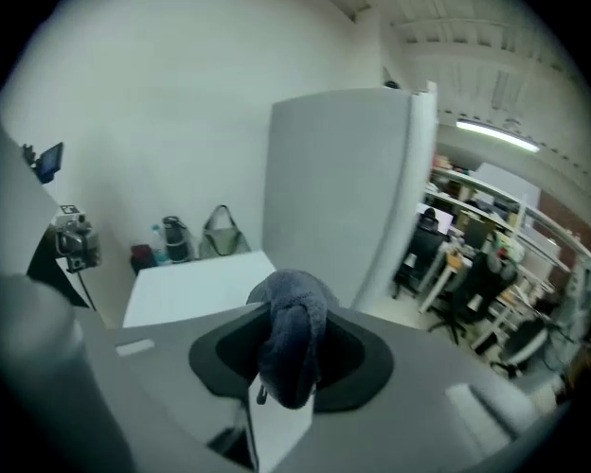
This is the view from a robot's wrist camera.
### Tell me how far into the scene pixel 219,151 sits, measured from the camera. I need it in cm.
Somewhere near 52.8 centimetres.

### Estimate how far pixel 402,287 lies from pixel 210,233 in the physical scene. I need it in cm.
Best guess: 231.9 centimetres.

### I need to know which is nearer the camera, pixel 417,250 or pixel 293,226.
Pixel 293,226, by the look of it.

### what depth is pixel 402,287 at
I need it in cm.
Roughly 169.0 centimetres.

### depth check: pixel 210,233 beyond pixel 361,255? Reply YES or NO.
YES

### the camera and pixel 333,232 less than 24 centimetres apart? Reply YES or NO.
NO

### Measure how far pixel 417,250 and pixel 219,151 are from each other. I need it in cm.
Around 206.5 centimetres, point to point.

